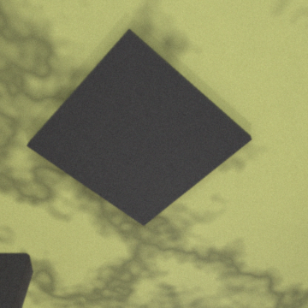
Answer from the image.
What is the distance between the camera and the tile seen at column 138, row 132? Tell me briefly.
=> It's 19.8 cm away.
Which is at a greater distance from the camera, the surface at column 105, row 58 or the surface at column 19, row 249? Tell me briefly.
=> The surface at column 19, row 249 is more distant.
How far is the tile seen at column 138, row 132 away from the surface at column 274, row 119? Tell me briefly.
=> Estimated: 6.3 cm.
